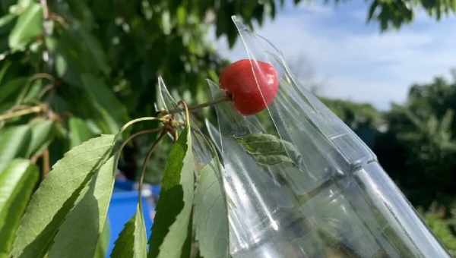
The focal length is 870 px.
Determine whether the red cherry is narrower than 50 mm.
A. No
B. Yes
B.
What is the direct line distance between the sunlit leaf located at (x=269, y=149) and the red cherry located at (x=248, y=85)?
26 mm
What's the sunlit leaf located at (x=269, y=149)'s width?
11 mm
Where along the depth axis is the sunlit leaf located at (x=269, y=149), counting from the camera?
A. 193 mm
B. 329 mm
B.
